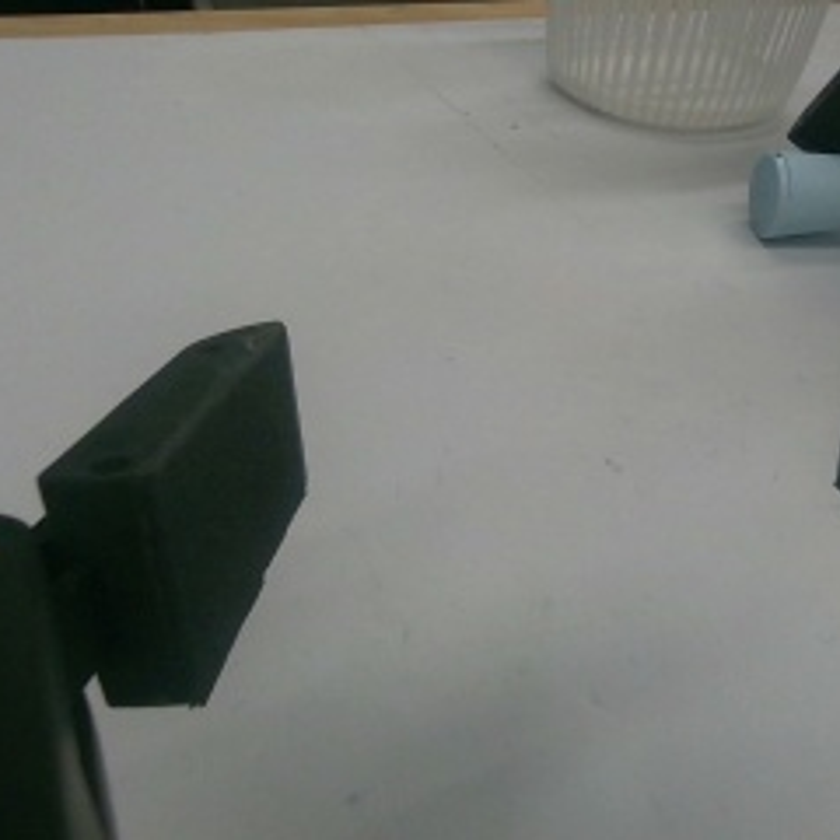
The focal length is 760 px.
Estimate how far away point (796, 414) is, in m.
0.207
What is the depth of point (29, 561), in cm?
6.6
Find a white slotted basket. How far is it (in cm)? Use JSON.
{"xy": [687, 64], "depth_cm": 31.9}
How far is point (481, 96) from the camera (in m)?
0.350
